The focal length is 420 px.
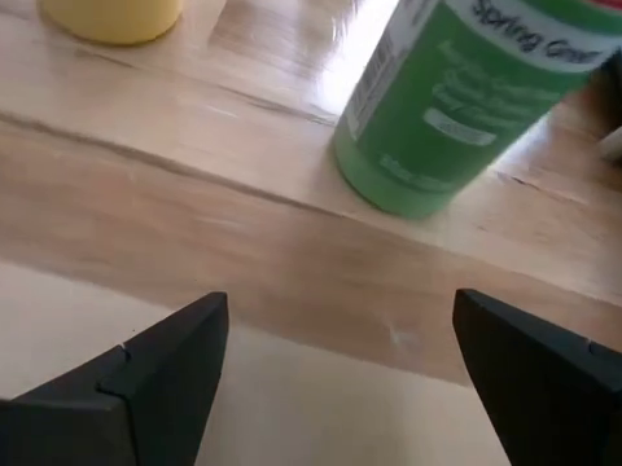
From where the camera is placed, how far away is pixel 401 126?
4.74 inches

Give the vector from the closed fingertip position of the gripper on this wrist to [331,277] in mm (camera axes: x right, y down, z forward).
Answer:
(-4, -4, 27)

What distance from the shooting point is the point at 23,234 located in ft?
0.381

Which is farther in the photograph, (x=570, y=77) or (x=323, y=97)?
(x=323, y=97)

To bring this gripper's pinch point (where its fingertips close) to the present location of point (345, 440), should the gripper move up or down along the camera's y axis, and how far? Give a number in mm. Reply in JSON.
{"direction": "down", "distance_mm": 39}

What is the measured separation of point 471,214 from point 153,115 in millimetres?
124

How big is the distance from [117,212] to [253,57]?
8.6 cm

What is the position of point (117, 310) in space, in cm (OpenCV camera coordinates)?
(-5.3, 2.1, 11.4)

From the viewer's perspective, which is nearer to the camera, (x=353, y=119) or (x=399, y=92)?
(x=399, y=92)

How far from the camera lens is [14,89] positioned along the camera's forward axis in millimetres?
135

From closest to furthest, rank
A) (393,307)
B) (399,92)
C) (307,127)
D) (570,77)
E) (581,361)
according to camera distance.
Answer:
(581,361)
(570,77)
(399,92)
(393,307)
(307,127)

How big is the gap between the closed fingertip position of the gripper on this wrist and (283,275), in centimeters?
3.1

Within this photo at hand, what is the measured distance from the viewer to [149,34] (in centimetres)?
15.4

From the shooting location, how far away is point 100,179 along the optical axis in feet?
0.424

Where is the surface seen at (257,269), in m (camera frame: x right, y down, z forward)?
(-0.017, 0.011, 0.131)

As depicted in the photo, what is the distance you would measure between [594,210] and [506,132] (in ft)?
0.351

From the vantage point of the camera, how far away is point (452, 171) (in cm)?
12.7

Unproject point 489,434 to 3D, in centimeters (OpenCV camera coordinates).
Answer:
(5.5, 6.2, 12.8)

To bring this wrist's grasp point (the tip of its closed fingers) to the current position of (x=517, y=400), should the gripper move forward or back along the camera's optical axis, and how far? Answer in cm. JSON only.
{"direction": "back", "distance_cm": 2.9}

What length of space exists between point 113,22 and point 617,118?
0.808ft

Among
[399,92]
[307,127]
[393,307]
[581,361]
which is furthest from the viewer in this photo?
[307,127]

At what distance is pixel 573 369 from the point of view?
0.215 ft

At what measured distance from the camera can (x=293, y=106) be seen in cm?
16.4

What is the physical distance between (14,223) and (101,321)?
3.8 centimetres

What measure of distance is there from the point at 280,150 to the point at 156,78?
0.173ft

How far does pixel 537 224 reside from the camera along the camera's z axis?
172 mm

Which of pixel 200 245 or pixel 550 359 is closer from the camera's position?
pixel 550 359
